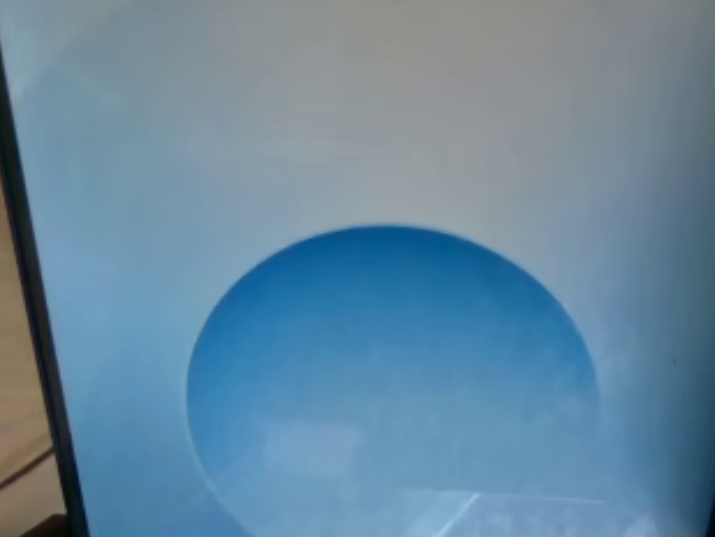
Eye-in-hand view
From where the picture was taken, the point at [244, 512] is about 8.5 cm away.
The real-world distance between the point at [244, 512] and the point at [519, 341] is approximately 3.7 cm.
Straight-line distance, the point at [19, 24] to the point at [558, 348]: 5.9 cm.
The Euclidean distance from the point at [170, 387] to the point at [63, 225] measures 2.0 cm.
The camera depth at the point at [519, 341] is 7.5 cm.
